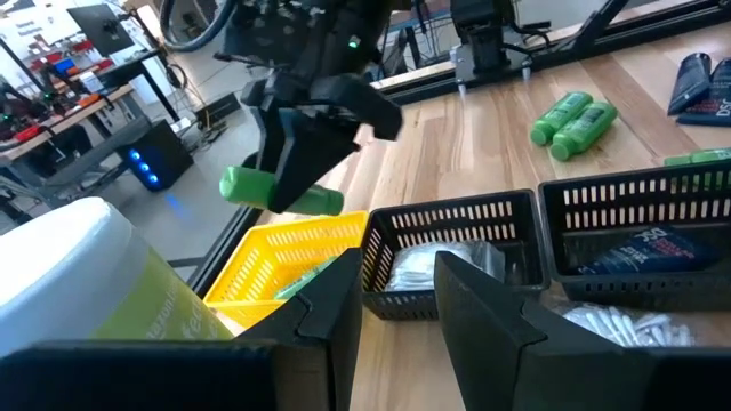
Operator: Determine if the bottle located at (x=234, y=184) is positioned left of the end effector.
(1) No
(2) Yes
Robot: 2
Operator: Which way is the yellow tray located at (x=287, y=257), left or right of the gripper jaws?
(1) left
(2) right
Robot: 1
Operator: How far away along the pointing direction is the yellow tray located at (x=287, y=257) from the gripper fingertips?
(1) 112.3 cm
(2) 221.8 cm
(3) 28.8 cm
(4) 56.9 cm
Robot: 3
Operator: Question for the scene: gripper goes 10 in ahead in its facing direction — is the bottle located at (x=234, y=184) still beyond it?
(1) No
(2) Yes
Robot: 1
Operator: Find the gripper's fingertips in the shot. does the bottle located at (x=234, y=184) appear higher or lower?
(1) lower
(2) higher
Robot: 2
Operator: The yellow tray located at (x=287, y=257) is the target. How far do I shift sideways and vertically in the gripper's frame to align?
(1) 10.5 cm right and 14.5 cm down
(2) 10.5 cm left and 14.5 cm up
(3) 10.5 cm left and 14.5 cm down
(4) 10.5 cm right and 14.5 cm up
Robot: 3
